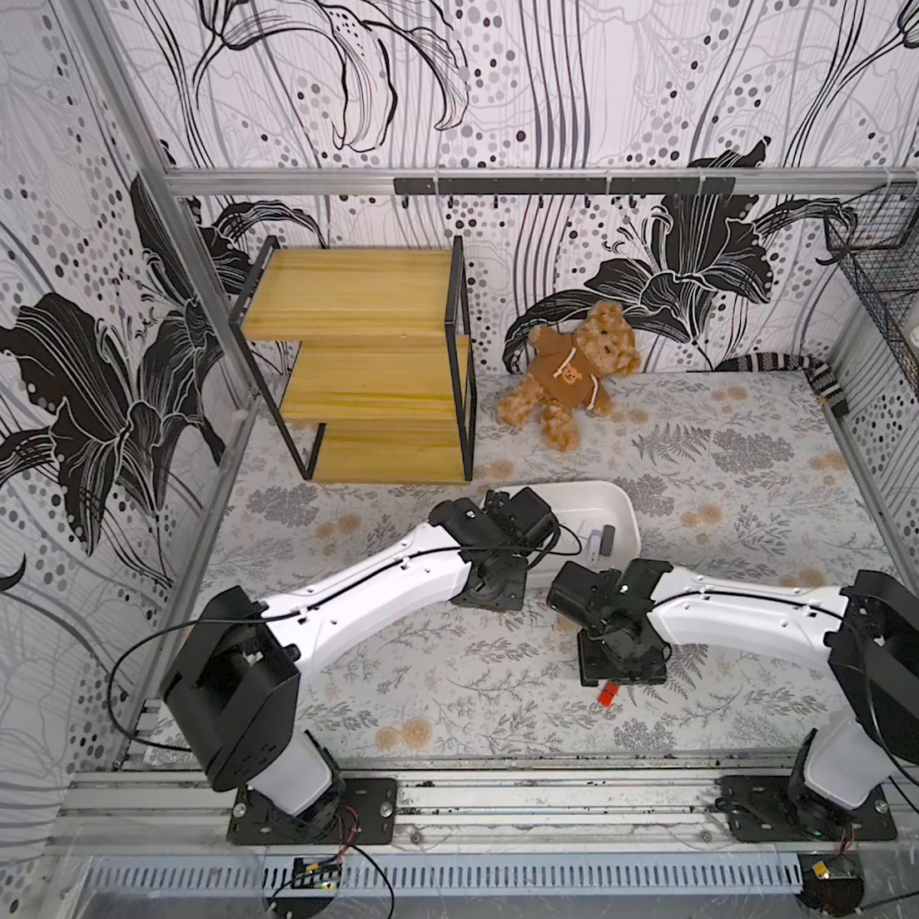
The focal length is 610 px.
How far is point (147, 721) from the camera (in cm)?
84.2
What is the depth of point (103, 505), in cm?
84.2
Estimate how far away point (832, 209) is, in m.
0.989
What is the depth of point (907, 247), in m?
0.997
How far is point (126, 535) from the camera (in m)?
0.883
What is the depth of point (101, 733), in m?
0.841
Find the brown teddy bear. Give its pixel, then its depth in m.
(570, 370), 1.120 m
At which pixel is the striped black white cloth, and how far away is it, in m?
(822, 375), 1.233 m
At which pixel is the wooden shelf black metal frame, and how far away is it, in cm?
(369, 373), 101.5 cm
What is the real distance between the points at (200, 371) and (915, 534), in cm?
128.1
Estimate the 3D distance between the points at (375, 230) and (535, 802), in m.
0.884
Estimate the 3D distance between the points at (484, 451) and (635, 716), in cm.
50.8
